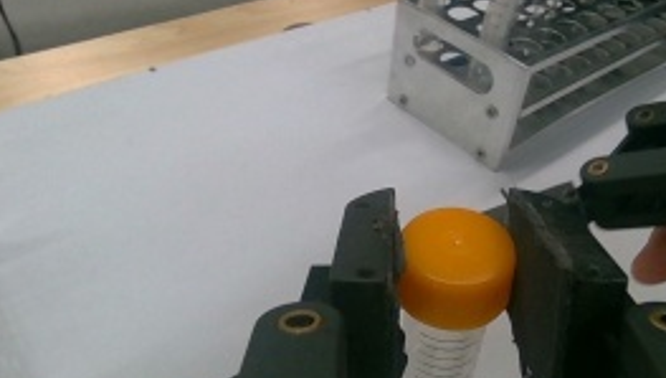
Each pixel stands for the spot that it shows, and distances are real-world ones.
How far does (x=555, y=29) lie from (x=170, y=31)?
1.059 feet

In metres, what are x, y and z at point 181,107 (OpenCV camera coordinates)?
(-0.097, -0.052, 0.374)

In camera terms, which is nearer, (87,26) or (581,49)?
(581,49)

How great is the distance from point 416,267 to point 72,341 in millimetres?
200

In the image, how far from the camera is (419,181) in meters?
0.328

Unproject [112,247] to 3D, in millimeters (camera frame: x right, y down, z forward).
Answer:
(-107, 29, 282)

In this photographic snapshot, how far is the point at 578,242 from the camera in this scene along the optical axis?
0.081 metres

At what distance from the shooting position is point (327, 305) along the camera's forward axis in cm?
7.4

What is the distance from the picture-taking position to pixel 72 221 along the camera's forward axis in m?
0.294

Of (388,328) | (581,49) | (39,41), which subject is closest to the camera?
(388,328)

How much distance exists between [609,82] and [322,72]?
207 mm

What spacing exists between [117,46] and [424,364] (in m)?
0.441

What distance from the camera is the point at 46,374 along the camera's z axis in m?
0.229

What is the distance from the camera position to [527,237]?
0.297 ft

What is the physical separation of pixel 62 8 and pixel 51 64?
1786 millimetres

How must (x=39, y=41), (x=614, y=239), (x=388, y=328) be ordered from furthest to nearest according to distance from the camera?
(x=39, y=41), (x=614, y=239), (x=388, y=328)

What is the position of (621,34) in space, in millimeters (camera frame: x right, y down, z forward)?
(189, -102, 348)

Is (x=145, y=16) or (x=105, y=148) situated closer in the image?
(x=105, y=148)

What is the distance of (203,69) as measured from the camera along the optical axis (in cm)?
41.1

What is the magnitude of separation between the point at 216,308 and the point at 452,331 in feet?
0.592

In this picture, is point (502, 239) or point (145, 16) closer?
point (502, 239)

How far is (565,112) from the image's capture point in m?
0.357

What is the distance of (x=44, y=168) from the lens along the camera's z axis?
0.325 meters
